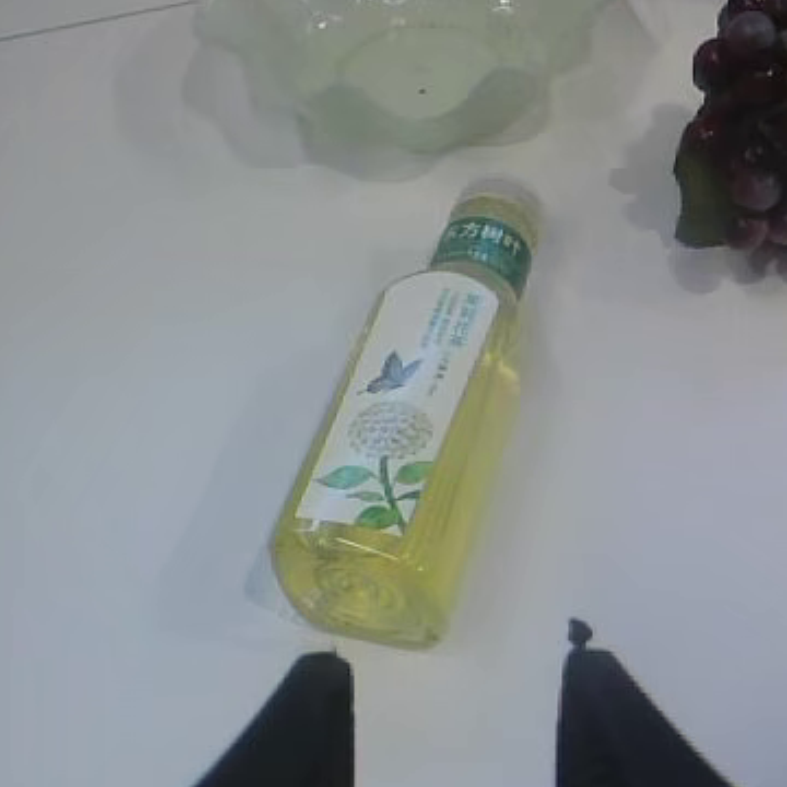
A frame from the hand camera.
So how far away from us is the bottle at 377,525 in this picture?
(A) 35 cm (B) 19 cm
A
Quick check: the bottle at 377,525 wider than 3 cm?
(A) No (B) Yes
B
